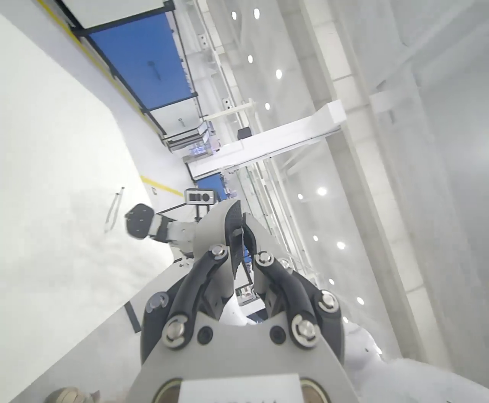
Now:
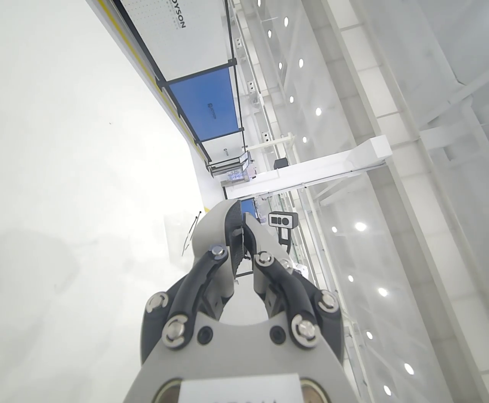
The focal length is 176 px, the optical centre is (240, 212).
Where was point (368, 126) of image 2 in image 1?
[325, 90]
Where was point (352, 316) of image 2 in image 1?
[317, 269]
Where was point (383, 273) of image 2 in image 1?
[340, 230]
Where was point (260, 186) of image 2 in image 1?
[225, 159]
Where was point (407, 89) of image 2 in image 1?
[361, 49]
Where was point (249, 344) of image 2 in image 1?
on the gripper
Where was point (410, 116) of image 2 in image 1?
[363, 78]
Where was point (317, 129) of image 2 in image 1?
[278, 93]
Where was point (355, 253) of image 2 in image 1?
[317, 215]
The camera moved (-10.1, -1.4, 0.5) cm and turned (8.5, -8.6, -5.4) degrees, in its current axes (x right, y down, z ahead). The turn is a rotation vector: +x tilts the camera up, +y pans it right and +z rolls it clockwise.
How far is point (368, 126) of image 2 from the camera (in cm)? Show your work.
In image 1: (325, 90)
Lens distortion: small
With the camera's turn undone = (325, 90) rotated by (-8.5, 8.6, 5.4) degrees = (361, 126)
Shift in x = 361 − 368 = -7 px, too small to triangulate
Depth ≈ 262.6 cm
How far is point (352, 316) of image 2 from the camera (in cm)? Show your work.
In image 1: (317, 269)
Lens distortion: small
With the camera's turn undone = (317, 269) rotated by (-8.5, 8.6, 5.4) degrees = (350, 316)
Shift in x = 350 − 352 = -2 px, too small to triangulate
Depth ≈ 395.6 cm
